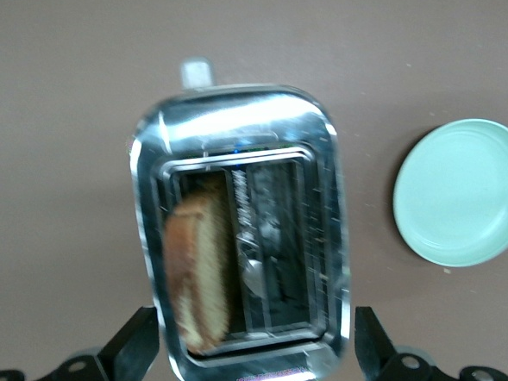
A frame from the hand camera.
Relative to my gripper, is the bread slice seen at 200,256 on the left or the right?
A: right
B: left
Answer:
B
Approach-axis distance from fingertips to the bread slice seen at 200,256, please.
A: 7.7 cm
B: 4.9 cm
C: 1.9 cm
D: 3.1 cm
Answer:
B
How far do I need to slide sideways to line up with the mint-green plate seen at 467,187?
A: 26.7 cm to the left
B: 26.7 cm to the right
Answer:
B
